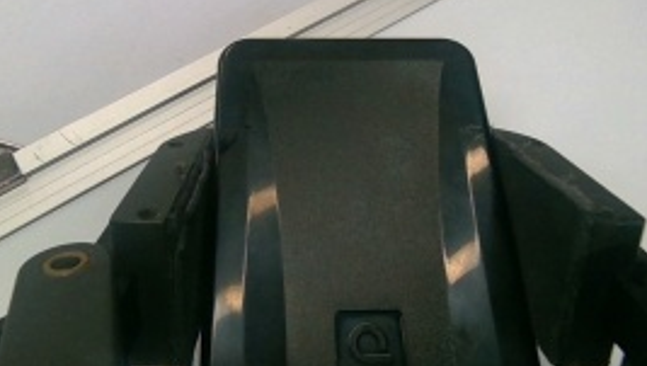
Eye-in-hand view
Of the spot at <311, 359> and the spot at <425, 25>, the more remote from the camera is the spot at <425, 25>.
In camera coordinates, the spot at <238, 241> has a depth of 7.1 cm.
Straight-line distance, the spot at <415, 78> to the spot at <44, 262>: 6.1 cm.
The spot at <415, 78> has a depth from the camera of 8.7 cm.
Relative to the camera, the spot at <18, 134> is deeper than the spot at <328, 229> by 5.4 cm.
